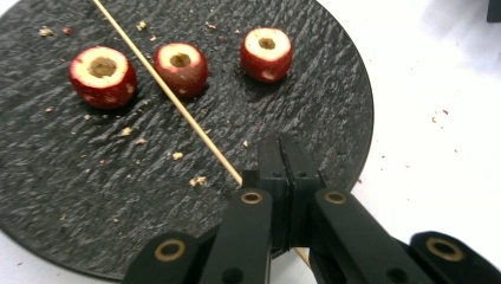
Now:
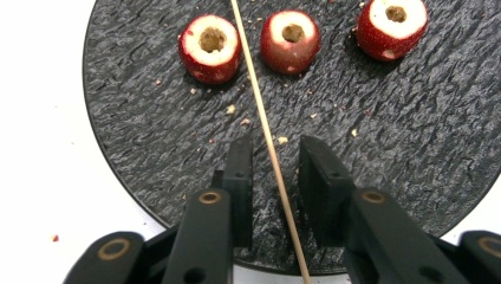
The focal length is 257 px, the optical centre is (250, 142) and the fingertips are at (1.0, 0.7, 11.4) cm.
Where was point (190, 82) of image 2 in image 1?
[85, 109]
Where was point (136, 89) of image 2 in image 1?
[21, 117]
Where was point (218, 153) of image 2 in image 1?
[109, 173]
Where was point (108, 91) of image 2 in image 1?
out of view
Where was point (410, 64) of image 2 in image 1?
[290, 84]
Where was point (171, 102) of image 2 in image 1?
[62, 128]
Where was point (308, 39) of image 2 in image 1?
[194, 64]
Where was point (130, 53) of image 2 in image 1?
[18, 84]
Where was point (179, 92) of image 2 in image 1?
[71, 119]
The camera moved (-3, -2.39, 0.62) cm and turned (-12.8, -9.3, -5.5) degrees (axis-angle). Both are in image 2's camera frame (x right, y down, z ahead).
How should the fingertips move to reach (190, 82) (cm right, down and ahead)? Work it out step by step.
Same point in image 1: (85, 109)
Lens distortion: small
Without the rotation = (85, 109) rotated by (12.8, 9.3, 5.5) degrees = (138, 40)
Parallax in x = 138 − 190 = -52 px
Pixels from centre = 138 − 250 = -112 px
Depth = (focal length × move right − pixels from centre × move ahead) ÷ parallax = (257 × (-3) − (-112) × 0.62) ÷ (-52) = (-771 − (-69.44)) ÷ (-52) = -701.56 ÷ (-52) = 13.5 cm
Right of the camera = (x − centre x) × depth ÷ focal length = (190 − 250) × 13.5 ÷ 257 = -3.2 cm
Down from the camera = (y − centre y) × depth ÷ focal length = (82 − 142) × 13.5 ÷ 257 = -3.2 cm
Offset = (right, down, depth) − fingertips = (-3.2, -3.2, 13.5) − (1.0, 0.7, 11.4) = (-4.2, -3.9, 2.1) cm
Between the fingers? no
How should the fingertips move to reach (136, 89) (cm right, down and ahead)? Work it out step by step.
Same point in image 1: (21, 117)
Lens distortion: small
Without the rotation = (21, 117) rotated by (12.8, 9.3, 5.5) degrees = (83, 44)
Parallax in x = 83 − 136 = -53 px
Pixels from centre = 83 − 250 = -167 px
Depth = (focal length × move right − pixels from centre × move ahead) ÷ parallax = (257 × (-3) − (-167) × 0.62) ÷ (-53) = (-771 − (-103.54)) ÷ (-53) = -667.46 ÷ (-53) = 12.6 cm
Right of the camera = (x − centre x) × depth ÷ focal length = (136 − 250) × 12.6 ÷ 257 = -5.6 cm
Down from the camera = (y − centre y) × depth ÷ focal length = (89 − 142) × 12.6 ÷ 257 = -2.6 cm
Offset = (right, down, depth) − fingertips = (-5.6, -2.6, 12.6) − (1.0, 0.7, 11.4) = (-6.6, -3.3, 1.2) cm
Between the fingers? no
